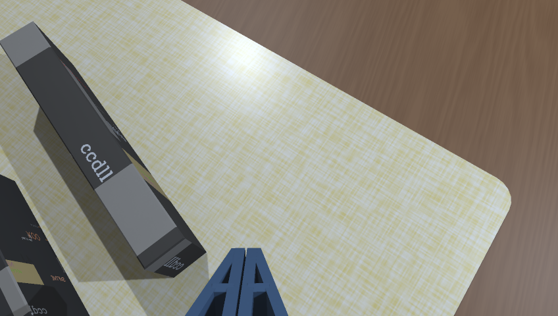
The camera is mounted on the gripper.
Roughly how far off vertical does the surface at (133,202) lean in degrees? ~90°
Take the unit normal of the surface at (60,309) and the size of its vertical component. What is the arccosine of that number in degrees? ~90°
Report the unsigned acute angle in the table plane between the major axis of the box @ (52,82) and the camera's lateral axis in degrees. ~52°
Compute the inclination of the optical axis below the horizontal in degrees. ~69°
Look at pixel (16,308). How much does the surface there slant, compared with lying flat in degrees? ~0°
